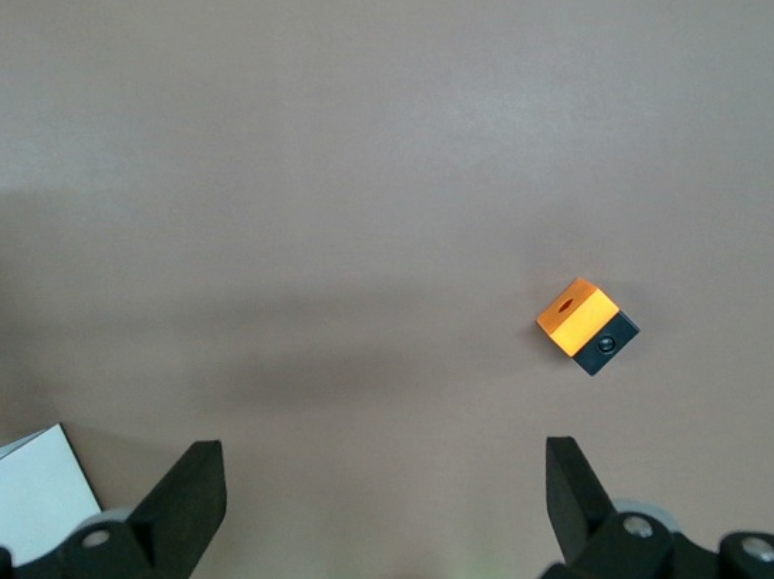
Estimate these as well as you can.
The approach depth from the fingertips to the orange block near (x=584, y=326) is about 39.7 cm.
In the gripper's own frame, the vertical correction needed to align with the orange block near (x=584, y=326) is 6.9 cm down.
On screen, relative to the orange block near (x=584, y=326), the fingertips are lower.
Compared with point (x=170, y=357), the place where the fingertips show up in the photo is lower.
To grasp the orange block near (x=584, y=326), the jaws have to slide right.
